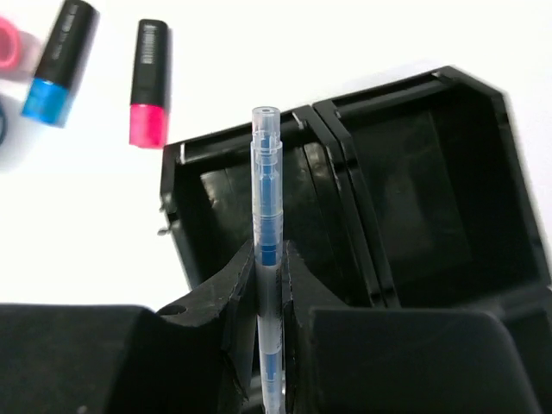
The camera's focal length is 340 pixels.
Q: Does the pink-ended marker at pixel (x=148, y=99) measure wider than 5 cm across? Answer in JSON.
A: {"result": false}
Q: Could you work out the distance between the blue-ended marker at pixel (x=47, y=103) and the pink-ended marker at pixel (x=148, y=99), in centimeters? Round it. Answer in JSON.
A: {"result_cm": 8}
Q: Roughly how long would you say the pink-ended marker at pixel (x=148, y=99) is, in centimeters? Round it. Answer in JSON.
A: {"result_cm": 10}
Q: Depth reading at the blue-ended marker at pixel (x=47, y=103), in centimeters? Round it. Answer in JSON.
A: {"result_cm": 27}
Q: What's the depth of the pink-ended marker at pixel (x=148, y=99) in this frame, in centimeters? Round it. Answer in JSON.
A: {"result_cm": 27}
